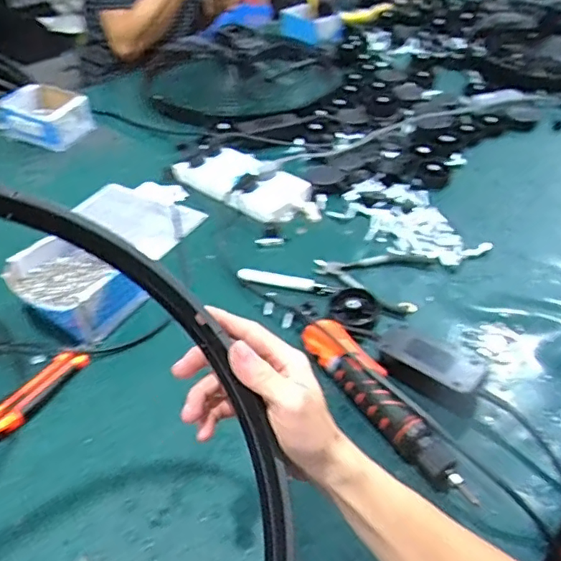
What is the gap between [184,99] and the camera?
129.0 cm

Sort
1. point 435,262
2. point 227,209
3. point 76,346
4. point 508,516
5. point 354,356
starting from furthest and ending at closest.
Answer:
point 227,209, point 435,262, point 76,346, point 354,356, point 508,516

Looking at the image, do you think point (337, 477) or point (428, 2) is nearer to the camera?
point (337, 477)

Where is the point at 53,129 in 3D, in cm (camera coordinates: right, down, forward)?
(-43.3, -28.8, 106.9)

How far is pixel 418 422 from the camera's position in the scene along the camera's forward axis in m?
0.557

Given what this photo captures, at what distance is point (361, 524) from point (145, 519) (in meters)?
0.231

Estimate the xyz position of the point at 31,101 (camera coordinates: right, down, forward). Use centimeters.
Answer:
(-49.8, -35.7, 111.8)

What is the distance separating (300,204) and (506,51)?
880 millimetres

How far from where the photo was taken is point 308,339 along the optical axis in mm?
656

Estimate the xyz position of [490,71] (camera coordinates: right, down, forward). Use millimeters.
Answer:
(571, -569, 1524)

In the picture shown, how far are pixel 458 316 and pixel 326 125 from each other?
0.531m

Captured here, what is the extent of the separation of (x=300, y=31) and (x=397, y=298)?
986 mm

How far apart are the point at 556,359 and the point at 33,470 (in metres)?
0.586

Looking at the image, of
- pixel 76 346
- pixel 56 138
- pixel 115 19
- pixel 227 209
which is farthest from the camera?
pixel 115 19

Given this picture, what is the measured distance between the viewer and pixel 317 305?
72.4cm

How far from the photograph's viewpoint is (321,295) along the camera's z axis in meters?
0.742

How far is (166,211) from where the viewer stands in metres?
0.923

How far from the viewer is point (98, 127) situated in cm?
108.2

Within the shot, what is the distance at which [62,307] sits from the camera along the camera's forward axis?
665 millimetres

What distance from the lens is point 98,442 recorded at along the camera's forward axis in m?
0.603

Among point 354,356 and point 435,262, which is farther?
point 435,262

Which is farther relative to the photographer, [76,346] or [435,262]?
[435,262]

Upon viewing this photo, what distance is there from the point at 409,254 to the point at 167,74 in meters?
0.810
